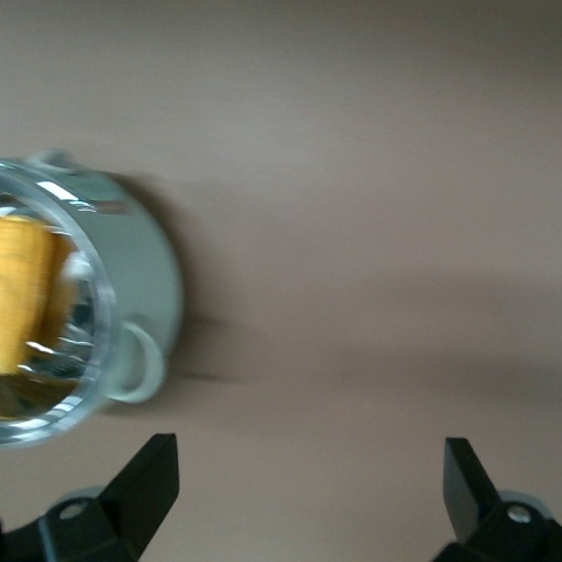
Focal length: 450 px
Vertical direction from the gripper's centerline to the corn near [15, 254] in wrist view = Up
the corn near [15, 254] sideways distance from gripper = Left 11 inches
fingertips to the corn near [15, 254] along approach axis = 9 inches
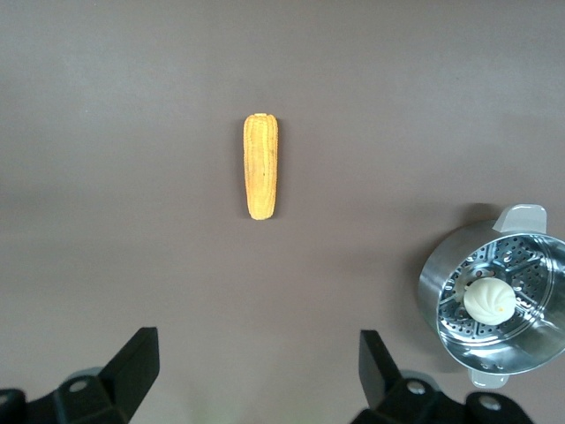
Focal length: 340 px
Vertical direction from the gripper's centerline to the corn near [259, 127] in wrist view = Up
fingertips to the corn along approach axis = 13 inches
